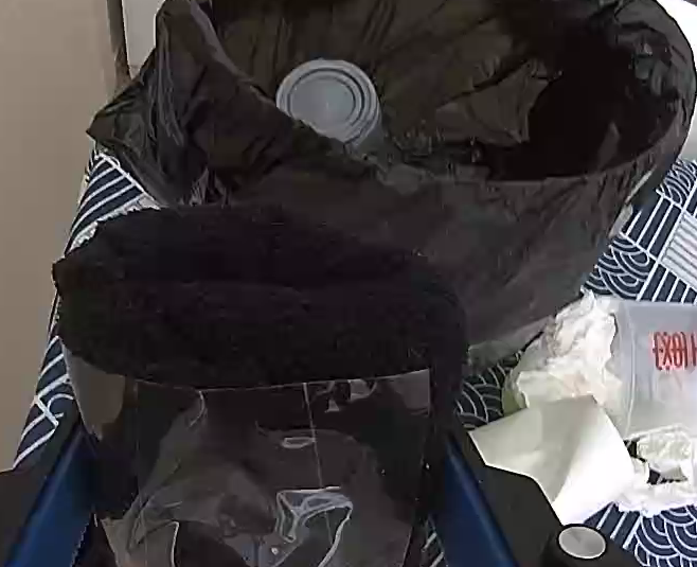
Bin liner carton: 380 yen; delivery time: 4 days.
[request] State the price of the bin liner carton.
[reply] 380 yen
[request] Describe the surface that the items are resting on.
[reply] They rest on a surface covered with a patterned cloth.
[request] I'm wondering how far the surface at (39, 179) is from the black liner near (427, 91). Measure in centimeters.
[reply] 68.2
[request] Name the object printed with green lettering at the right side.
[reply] The lettering is red, on a translucent cup-like container.
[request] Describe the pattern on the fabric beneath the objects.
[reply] It has white lines and curved, wave-like arcs on dark blue.
